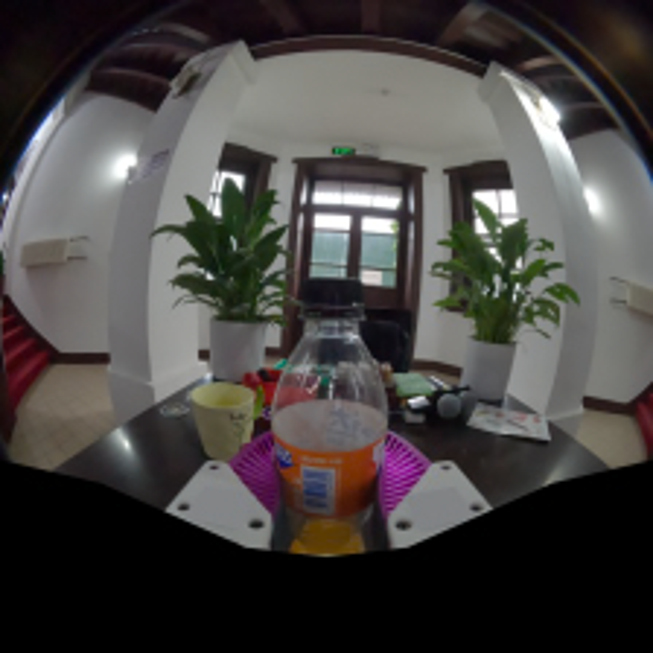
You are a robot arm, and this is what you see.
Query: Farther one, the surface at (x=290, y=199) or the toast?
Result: This photo doesn't show any toast.
Query: Is the surface at (x=520, y=462) in front of the surface at (x=132, y=327), as seen from the camera?
Result: yes
Query: If you measured from the camera, would the surface at (x=322, y=173) or the bottle be closer?
Result: the bottle
Query: Between the surface at (x=409, y=412) and the surface at (x=313, y=473), which is further from where the shot was taken?
Result: the surface at (x=409, y=412)
Query: Relative to the camera, is the surface at (x=155, y=409) nearer than the light green cup?
Result: no
